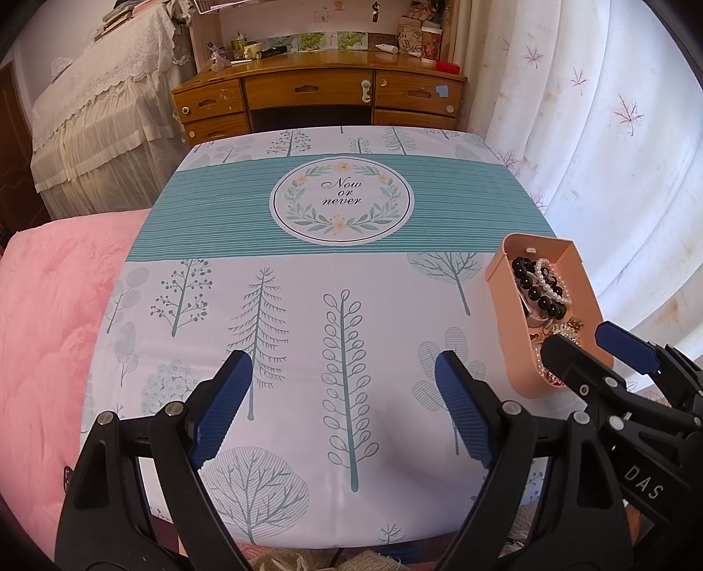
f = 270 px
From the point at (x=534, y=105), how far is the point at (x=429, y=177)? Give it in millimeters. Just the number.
397
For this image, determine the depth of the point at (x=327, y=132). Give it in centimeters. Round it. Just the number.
49
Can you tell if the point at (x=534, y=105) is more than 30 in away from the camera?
No
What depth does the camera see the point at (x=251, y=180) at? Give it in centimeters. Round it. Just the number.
40
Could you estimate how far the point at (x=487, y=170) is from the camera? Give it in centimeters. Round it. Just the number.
42
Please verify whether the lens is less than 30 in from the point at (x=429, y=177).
Yes
